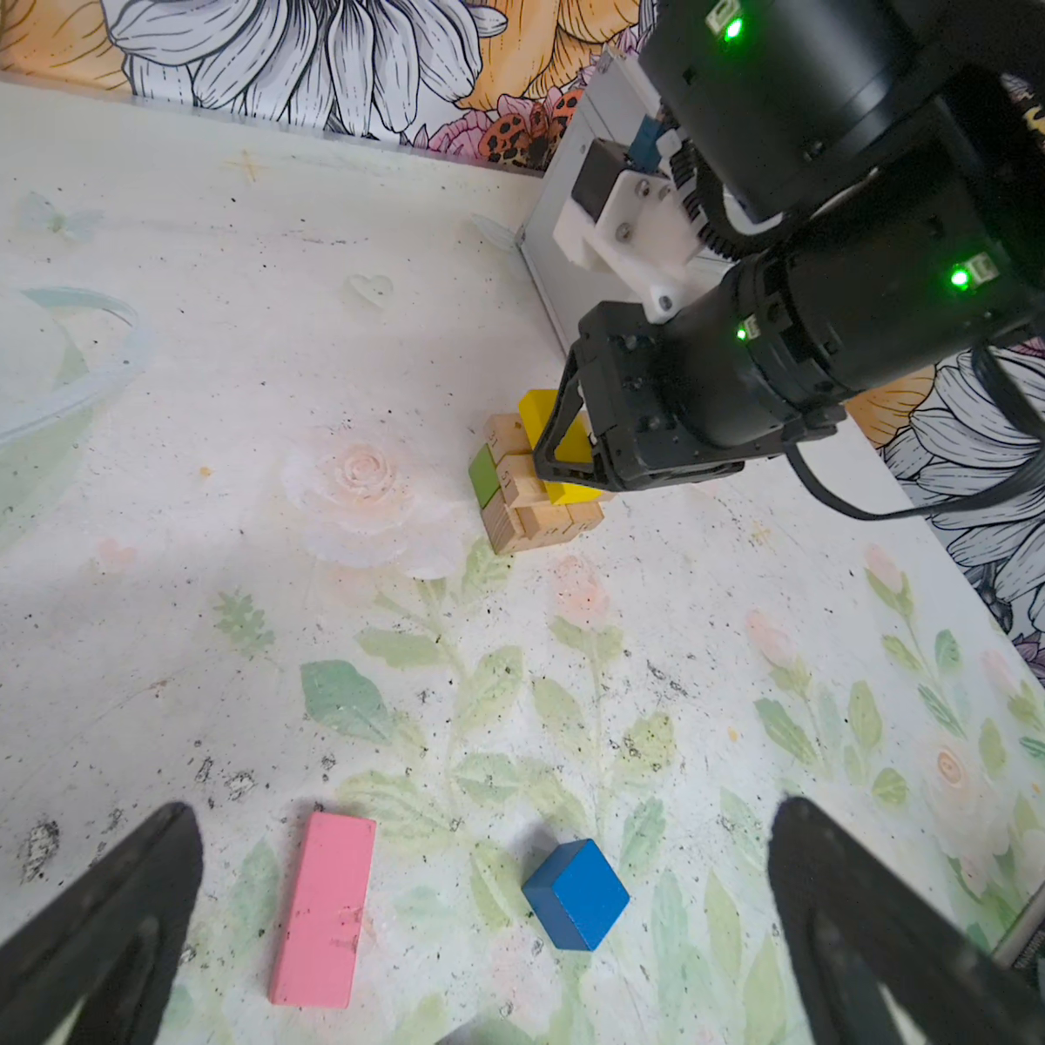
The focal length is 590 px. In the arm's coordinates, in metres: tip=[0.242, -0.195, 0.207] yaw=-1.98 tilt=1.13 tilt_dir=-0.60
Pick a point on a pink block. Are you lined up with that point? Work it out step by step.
Pink block: pixel (327, 912)
Going straight down, the gripper lands at: (306, 911)
Offset right in the image ≈ 0.009 m
Offset up in the image ≈ 0.000 m
Image right, in the arm's axes = (cos(yaw), sin(yaw)) = (cos(-1.98), sin(-1.98)) = (-0.398, -0.917)
Image up, in the arm's axes = (-sin(yaw), cos(yaw)) = (0.917, -0.398)
Move = offset right × image right + offset up × image up = 0.009 × (-0.398, -0.917) + 0.000 × (0.917, -0.398) = (-0.004, -0.008) m
New position = tip + move = (0.242, -0.195) + (-0.004, -0.008) = (0.238, -0.203) m
Distance to move = √((-0.004)² + (-0.008)²) = 0.009 m
Lined up (within 0.02 m)? 0.009 < 0.02, so yes
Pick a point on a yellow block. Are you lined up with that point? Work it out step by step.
Yellow block: pixel (530, 407)
Going straight down, the gripper lands at: (306, 911)
Offset right in the image ≈ 0.075 m
Offset up in the image ≈ 0.221 m
Image right, in the arm's axes = (cos(yaw), sin(yaw)) = (cos(-1.98), sin(-1.98)) = (-0.398, -0.917)
Image up, in the arm's axes = (-sin(yaw), cos(yaw)) = (0.917, -0.398)
Move = offset right × image right + offset up × image up = 0.075 × (-0.398, -0.917) + 0.221 × (0.917, -0.398) = (0.173, -0.157) m
New position = tip + move = (0.242, -0.195) + (0.173, -0.157) = (0.415, -0.352) m
Distance to move = √(0.173² + (-0.157)²) = 0.234 m
Lined up (within 0.02 m)? 0.234 ≥ 0.02, so no
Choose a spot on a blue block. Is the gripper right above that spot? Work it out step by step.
Blue block: pixel (576, 894)
Going straight down, the gripper lands at: (306, 911)
Offset right in the image ≈ 0.114 m
Offset up in the image ≈ 0.006 m
Image right, in the arm's axes = (cos(yaw), sin(yaw)) = (cos(-1.98), sin(-1.98)) = (-0.398, -0.917)
Image up, in the arm's axes = (-sin(yaw), cos(yaw)) = (0.917, -0.398)
Move = offset right × image right + offset up × image up = 0.114 × (-0.398, -0.917) + 0.006 × (0.917, -0.398) = (-0.040, -0.107) m
New position = tip + move = (0.242, -0.195) + (-0.040, -0.107) = (0.202, -0.302) m
Distance to move = √((-0.040)² + (-0.107)²) = 0.114 m
Lined up (within 0.02 m)? 0.114 ≥ 0.02, so no
